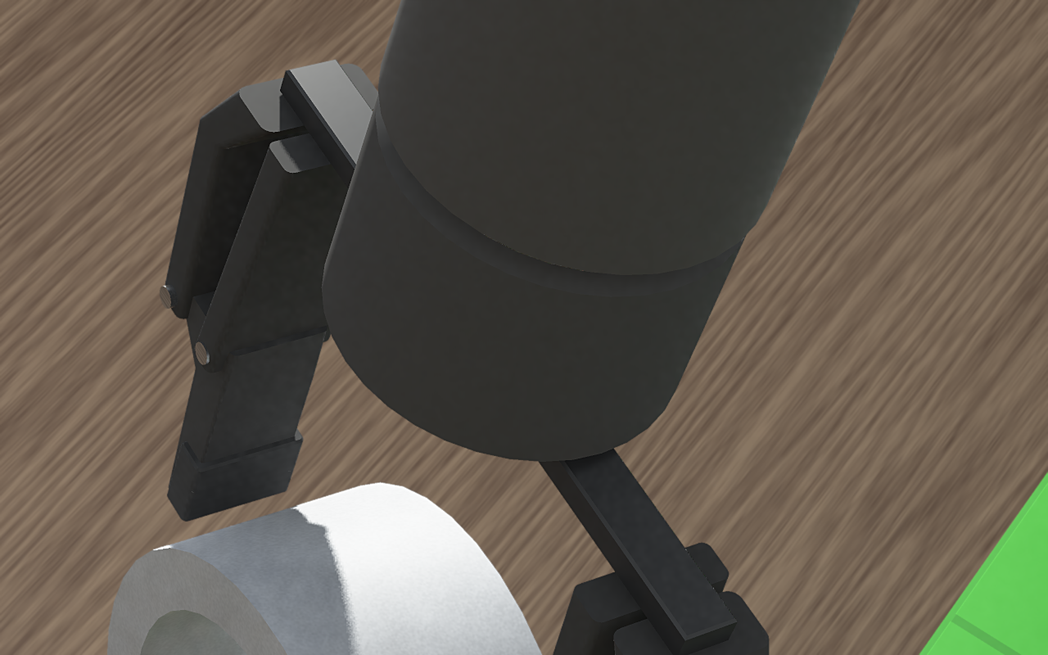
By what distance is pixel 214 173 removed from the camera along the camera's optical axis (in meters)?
0.57

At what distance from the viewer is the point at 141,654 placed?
2.035ft

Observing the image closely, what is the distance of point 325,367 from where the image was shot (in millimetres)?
1704

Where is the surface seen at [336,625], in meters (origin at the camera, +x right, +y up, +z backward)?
(-0.035, -0.055, -0.571)

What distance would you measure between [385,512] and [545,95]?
175mm

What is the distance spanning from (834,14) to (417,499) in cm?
19.3

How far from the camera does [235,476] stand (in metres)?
0.61

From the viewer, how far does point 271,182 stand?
0.55 meters

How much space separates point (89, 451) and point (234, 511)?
0.09 m

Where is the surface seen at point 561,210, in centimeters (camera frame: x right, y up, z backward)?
(0.5, 1.7, -45.6)

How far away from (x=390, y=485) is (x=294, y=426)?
0.02 m

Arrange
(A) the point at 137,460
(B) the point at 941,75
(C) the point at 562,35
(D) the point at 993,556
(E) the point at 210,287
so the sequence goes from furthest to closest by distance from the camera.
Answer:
1. (B) the point at 941,75
2. (A) the point at 137,460
3. (D) the point at 993,556
4. (E) the point at 210,287
5. (C) the point at 562,35

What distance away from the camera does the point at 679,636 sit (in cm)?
48.8

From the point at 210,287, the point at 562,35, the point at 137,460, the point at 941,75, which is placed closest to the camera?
the point at 562,35

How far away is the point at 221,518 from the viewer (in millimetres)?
1635

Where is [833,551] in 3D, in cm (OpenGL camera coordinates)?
(16.8, -12.2, -167.8)

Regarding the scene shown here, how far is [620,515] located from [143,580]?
0.471 ft

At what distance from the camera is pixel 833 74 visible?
189.1 cm

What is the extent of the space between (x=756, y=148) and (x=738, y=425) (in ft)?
4.17

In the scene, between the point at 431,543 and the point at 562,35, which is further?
the point at 431,543

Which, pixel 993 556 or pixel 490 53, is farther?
pixel 993 556

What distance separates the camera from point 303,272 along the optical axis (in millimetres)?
574

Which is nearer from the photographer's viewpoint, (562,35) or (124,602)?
(562,35)
